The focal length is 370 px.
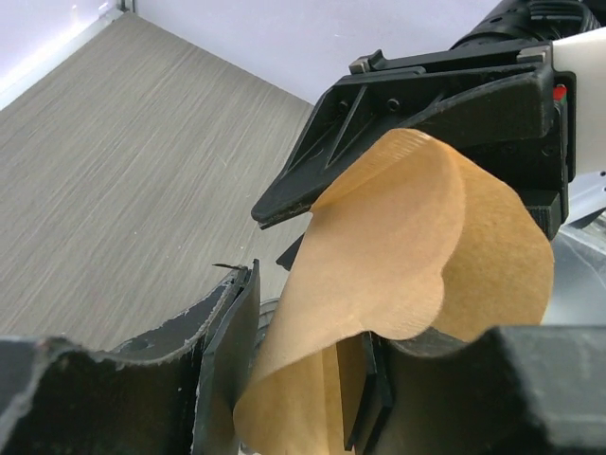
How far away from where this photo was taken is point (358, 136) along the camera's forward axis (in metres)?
0.17

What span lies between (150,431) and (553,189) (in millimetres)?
167

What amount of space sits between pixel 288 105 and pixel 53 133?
41.2 cm

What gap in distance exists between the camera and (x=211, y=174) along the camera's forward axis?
613mm

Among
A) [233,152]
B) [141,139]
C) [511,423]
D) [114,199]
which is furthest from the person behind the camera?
[233,152]

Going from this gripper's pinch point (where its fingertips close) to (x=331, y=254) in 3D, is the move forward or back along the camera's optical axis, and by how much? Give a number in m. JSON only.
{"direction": "back", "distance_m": 0.038}

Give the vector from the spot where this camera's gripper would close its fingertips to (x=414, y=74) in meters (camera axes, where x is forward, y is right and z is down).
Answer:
(0.006, 0.050, -0.083)

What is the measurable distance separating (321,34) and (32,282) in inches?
24.29

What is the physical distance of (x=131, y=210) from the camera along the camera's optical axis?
539 millimetres

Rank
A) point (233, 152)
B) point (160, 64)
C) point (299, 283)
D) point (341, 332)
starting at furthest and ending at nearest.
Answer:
point (160, 64), point (233, 152), point (299, 283), point (341, 332)

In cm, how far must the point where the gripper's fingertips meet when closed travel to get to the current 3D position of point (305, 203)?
3.1

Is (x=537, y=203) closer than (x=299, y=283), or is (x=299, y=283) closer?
(x=299, y=283)

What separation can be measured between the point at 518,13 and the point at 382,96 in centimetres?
8.8

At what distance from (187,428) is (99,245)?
0.51 meters

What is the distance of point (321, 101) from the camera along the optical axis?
7.27 inches

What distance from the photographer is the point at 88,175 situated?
0.54 meters

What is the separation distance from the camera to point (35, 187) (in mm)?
511

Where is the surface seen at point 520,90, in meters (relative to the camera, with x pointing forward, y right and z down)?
(0.121, 0.071, -0.046)

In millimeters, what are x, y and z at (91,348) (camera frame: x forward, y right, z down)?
(441, -254, 142)

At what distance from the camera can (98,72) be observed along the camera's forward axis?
64.0 centimetres

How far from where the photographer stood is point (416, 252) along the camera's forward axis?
86 mm

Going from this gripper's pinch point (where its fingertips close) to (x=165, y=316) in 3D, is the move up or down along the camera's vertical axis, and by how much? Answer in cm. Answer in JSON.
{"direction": "down", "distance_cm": 9.5}

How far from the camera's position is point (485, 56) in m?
0.14

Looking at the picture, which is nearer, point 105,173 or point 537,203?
point 537,203

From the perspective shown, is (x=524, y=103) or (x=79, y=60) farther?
(x=79, y=60)

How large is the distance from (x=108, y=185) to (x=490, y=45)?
53.9 centimetres

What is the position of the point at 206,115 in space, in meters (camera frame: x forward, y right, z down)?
(0.672, -0.175, -0.207)
